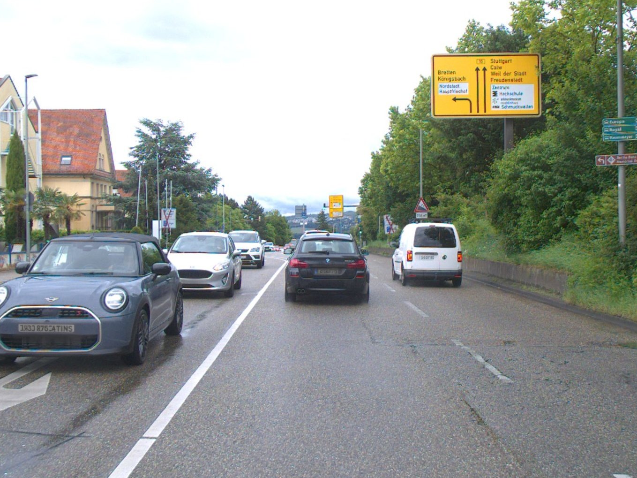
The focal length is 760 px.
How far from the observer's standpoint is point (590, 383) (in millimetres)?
7415

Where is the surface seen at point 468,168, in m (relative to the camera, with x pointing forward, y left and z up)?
(29.64, -5.93, 2.65)

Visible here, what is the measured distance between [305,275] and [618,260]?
6191 mm

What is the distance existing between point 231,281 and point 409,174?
34.3m

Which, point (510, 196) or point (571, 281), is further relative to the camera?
point (510, 196)

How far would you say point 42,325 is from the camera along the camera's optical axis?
8.15 m

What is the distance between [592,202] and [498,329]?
24.0 ft

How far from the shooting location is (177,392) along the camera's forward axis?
7013 millimetres

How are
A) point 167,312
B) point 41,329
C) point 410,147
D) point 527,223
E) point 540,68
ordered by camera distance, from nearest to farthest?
point 41,329 → point 167,312 → point 527,223 → point 540,68 → point 410,147

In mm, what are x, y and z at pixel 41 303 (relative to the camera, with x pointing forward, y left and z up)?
(8405, 3030, -675)

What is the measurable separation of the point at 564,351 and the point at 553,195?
11403 millimetres

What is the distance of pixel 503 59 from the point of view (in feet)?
80.6

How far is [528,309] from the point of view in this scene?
14816 millimetres

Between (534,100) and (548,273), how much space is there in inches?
303

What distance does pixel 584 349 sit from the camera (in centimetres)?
970

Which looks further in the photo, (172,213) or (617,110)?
(172,213)

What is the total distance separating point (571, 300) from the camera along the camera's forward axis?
52.6ft

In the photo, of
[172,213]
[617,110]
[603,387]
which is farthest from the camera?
[172,213]

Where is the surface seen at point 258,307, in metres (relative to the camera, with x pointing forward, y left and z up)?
(14.66, 1.16, -1.26)

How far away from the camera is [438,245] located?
2118 centimetres

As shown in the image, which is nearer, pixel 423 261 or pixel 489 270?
pixel 423 261

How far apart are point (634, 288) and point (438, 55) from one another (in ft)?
42.3

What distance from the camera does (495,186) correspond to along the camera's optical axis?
23.2 m
